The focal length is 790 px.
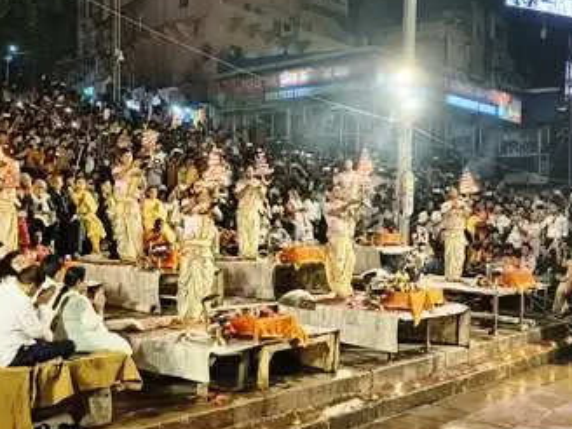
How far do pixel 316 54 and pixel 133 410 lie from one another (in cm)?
2433

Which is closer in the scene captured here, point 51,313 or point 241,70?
point 51,313

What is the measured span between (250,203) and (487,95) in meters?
20.5

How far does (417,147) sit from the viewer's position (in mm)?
31601

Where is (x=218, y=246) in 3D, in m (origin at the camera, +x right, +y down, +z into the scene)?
(-1.29, 0.62, 15.13)

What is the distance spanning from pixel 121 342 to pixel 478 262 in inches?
471

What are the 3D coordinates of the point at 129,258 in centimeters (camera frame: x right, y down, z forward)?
(-264, 75, 1331)

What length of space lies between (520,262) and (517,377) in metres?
3.73

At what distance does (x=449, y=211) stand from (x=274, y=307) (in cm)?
690

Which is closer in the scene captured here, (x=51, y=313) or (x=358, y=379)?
(x=51, y=313)

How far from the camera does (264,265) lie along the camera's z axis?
1336 centimetres

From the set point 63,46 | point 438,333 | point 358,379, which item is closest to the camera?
point 358,379

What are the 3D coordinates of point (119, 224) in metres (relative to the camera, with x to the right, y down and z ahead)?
(-2.83, 0.16, 13.36)

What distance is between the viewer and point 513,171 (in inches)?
1285

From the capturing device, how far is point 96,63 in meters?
39.4

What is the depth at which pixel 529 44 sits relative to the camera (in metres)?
37.9

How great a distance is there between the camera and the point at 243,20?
37.5 metres

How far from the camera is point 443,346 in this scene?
11858 millimetres

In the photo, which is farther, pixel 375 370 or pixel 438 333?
pixel 438 333

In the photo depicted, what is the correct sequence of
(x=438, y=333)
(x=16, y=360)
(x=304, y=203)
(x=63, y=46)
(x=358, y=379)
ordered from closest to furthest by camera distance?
(x=16, y=360) → (x=358, y=379) → (x=438, y=333) → (x=304, y=203) → (x=63, y=46)

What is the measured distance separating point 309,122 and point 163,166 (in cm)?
1322

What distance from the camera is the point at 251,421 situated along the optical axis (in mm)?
8265

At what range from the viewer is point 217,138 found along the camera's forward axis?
25.9 metres
